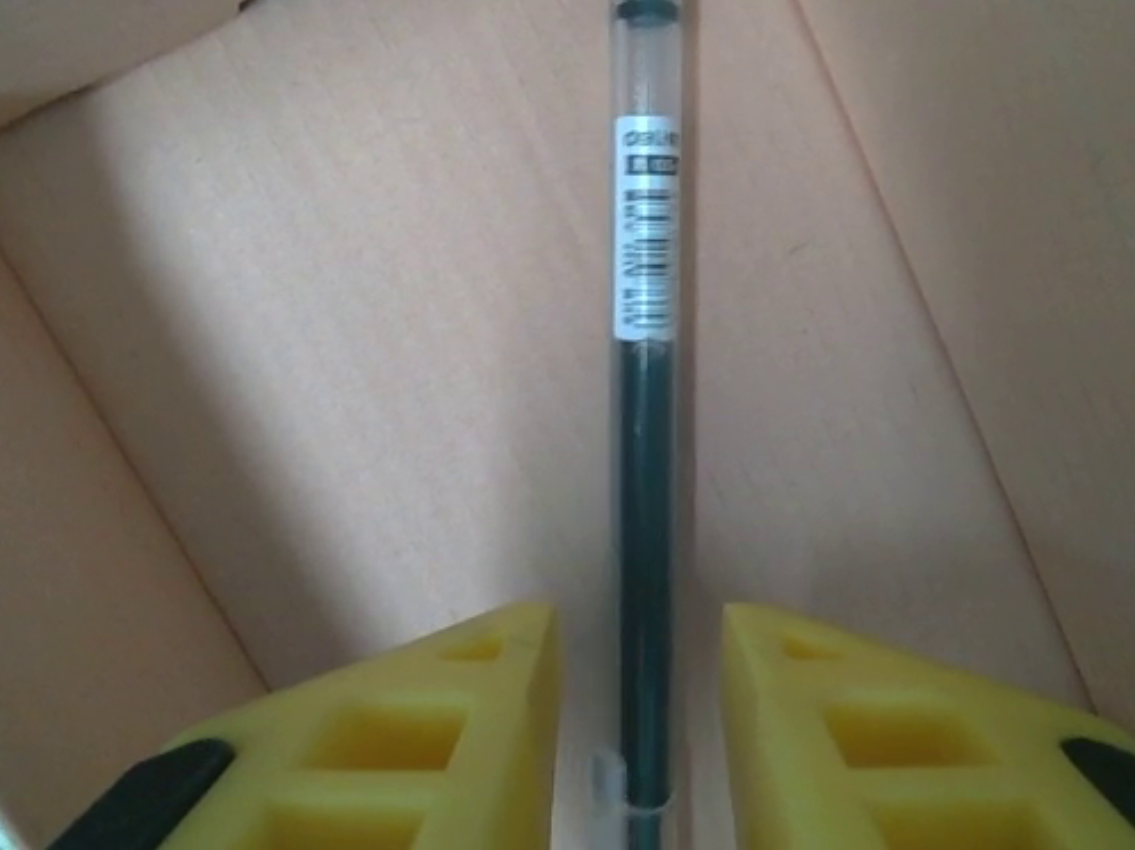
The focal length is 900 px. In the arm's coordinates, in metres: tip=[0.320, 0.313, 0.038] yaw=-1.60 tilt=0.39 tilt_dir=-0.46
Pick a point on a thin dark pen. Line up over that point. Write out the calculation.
Thin dark pen: pixel (648, 283)
Going straight down, the gripper lands at: (614, 575)
Gap right in the image ≈ 0.004 m
Gap up in the image ≈ 0.037 m
Image right, in the arm's axes = (cos(yaw), sin(yaw)) = (cos(-1.60), sin(-1.60)) = (-0.029, -1.000)
Image up, in the arm's axes = (-sin(yaw), cos(yaw)) = (1.000, -0.029)
Move = gap right × image right + gap up × image up = 0.004 × (-0.029, -1.000) + 0.037 × (1.000, -0.029) = (0.037, -0.005) m
New position = tip + move = (0.320, 0.313) + (0.037, -0.005) = (0.357, 0.308) m
Distance to move = √(0.037² + (-0.005)²) = 0.037 m
Lined up already (within 0.02 m)? 0.037 ≥ 0.02, so no
